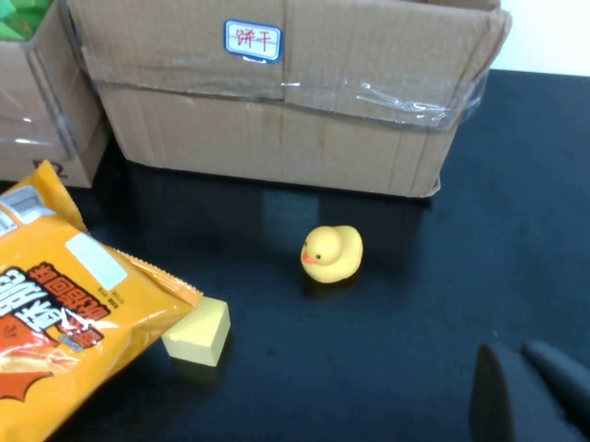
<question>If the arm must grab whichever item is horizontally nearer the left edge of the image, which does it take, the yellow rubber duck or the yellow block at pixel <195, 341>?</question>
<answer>the yellow block</answer>
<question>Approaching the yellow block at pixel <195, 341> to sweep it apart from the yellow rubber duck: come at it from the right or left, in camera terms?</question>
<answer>right</answer>
